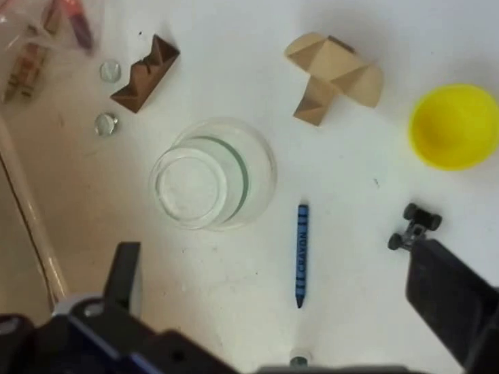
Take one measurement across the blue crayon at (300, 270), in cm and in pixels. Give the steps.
True size ≈ 8.5 cm
Endpoints: (299, 307), (303, 204)
Size in pixels = sqrt((303 - 299)^2 + (307 - 204)^2) = 103 px
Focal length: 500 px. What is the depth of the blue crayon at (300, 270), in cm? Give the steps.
Depth = focal length * true size / size in pixels = 500 * 8.5 / 103 = 41.3 cm
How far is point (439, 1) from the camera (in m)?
0.36
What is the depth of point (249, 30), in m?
0.40
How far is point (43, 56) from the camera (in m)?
0.44
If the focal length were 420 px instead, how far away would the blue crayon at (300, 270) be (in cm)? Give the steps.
Depth = focal length * true size / size in pixels = 420 * 8.5 / 103 = 34.7 cm
